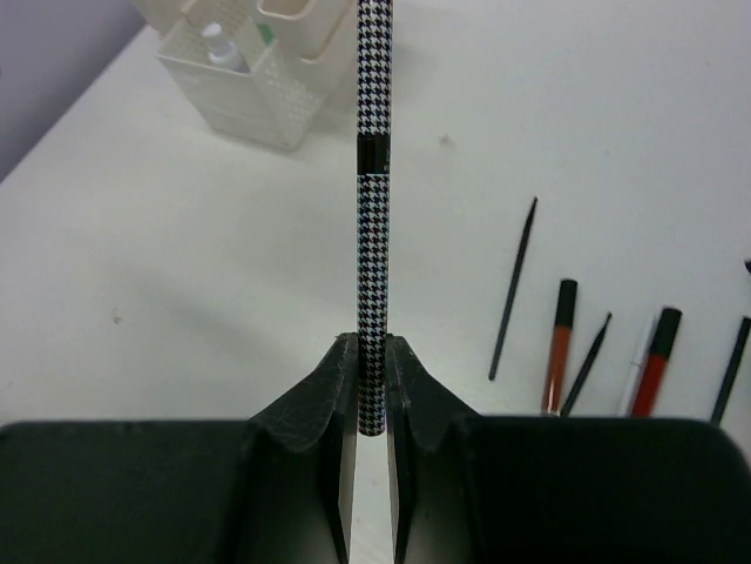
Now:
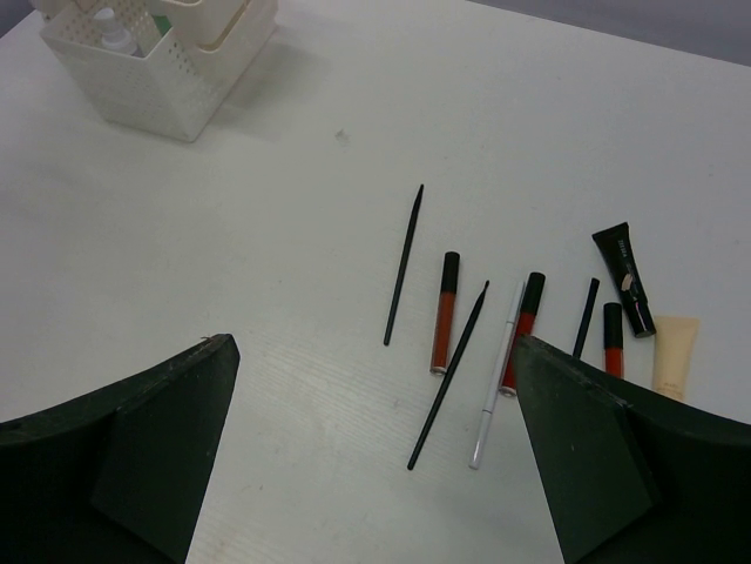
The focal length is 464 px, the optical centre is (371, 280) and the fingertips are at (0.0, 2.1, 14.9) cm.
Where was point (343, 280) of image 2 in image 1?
[446, 303]
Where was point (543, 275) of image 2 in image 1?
[680, 311]
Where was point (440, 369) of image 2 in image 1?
[552, 413]
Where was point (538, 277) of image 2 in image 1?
[672, 314]
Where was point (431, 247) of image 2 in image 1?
[544, 271]
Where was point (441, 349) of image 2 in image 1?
[554, 391]
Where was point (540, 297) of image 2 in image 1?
[674, 337]
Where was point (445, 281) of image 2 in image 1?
[560, 313]
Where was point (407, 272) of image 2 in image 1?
[517, 298]
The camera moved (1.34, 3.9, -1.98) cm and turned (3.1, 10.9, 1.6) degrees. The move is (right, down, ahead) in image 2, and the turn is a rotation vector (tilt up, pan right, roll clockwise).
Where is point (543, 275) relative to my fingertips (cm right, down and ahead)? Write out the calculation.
In image 1: (680, 311)
Lens distortion: small
Corrected for the turn = (680, 311) rotated by (-3.1, -10.9, -1.6) degrees = (568, 325)
Shift in y = 325 − 275 = 50 px
Pixels from centre = 325 − 280 = 45 px
Depth = (focal length × move down − pixels from centre × move ahead) ÷ shift = (464 × 3.9 − 45 × (-1.98)) ÷ 50 = (1809.6 − (-89.1)) ÷ 50 = 1898.7 ÷ 50 = 38.0 cm
Right of the camera = (x − centre x) × depth ÷ focal length = (543 − 371) × 38.0 ÷ 464 = 14.1 cm
Down from the camera = (y − centre y) × depth ÷ focal length = (275 − 280) × 38.0 ÷ 464 = -0.4 cm
From the fingertips = (right, down, depth) − fingertips = (14.1, -0.4, 38.0) − (0.0, 2.1, 14.9) = (14.1, -2.5, 23.1) cm
Between the fingers? no
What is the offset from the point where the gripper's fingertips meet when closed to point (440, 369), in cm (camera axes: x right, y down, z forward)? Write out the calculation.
In image 1: (552, 413)
Lens distortion: small
Corrected for the turn = (552, 413) rotated by (-3.1, -10.9, -1.6) degrees = (462, 429)
Shift in y = 429 − 369 = 60 px
Pixels from centre = 429 − 280 = 149 px
Depth = (focal length × move down − pixels from centre × move ahead) ÷ shift = (464 × 3.9 − 149 × (-1.98)) ÷ 60 = (1809.6 − (-295.02)) ÷ 60 = 2104.62 ÷ 60 = 35.1 cm
Right of the camera = (x − centre x) × depth ÷ focal length = (440 − 371) × 35.1 ÷ 464 = 5.2 cm
Down from the camera = (y − centre y) × depth ÷ focal length = (369 − 280) × 35.1 ÷ 464 = 6.7 cm
From the fingertips = (right, down, depth) − fingertips = (5.2, 6.7, 35.1) − (0.0, 2.1, 14.9) = (5.2, 4.6, 20.2) cm
Between the fingers? no
